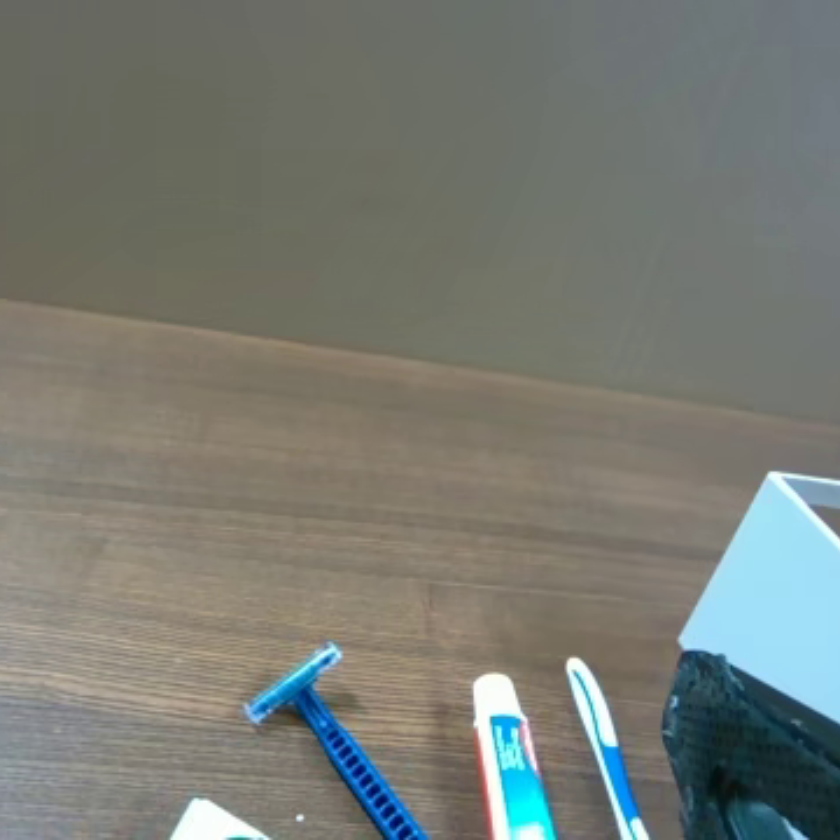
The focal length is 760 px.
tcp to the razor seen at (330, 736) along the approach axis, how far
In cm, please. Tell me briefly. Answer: Roughly 13.6 centimeters.
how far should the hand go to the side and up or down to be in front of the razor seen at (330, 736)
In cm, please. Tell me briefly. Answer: 0.9 centimeters to the right and 16.3 centimeters down, roughly.
